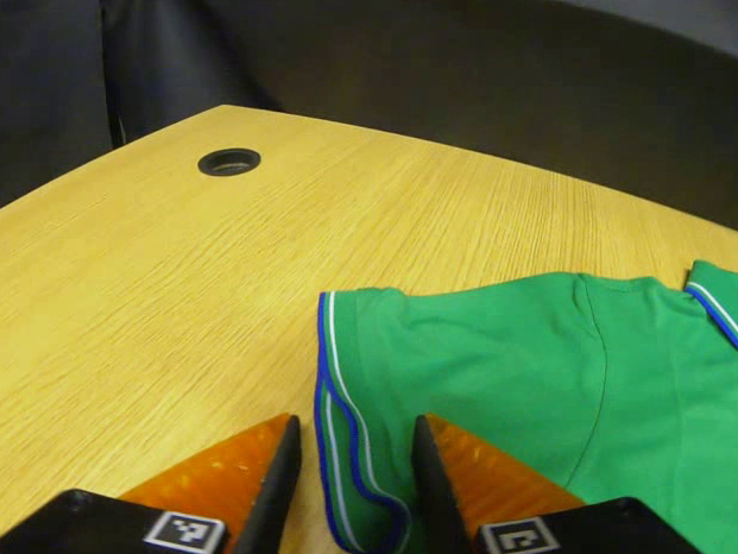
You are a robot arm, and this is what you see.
(1) In terms of depth, which comes first from the camera: the spot at pixel 511,38 or the spot at pixel 75,149? Reply in plain English.
Solution: Going with the spot at pixel 511,38.
(2) In terms of depth, which comes first from the camera: the spot at pixel 660,42 or the spot at pixel 616,92? Reply in plain English.
Solution: Going with the spot at pixel 660,42.
(3) In terms of depth, which comes first from the camera: the spot at pixel 574,35 or the spot at pixel 157,483? Reply in plain English.
Solution: Going with the spot at pixel 157,483.
(4) More than 0.2 m between the camera and the spot at pixel 228,505?
Solution: nope
